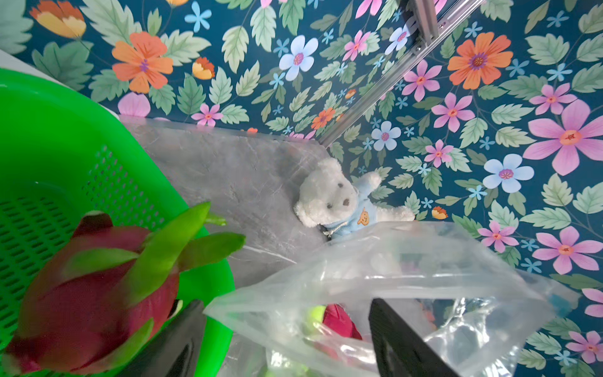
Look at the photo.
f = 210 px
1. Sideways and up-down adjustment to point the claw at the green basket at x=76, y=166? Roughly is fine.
213 mm left, then 13 mm up
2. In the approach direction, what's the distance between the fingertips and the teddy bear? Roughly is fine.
306 mm
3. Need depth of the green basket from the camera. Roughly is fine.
208 mm
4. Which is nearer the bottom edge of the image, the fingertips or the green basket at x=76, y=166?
the fingertips
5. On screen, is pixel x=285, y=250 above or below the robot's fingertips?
above
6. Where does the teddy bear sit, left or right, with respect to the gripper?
right
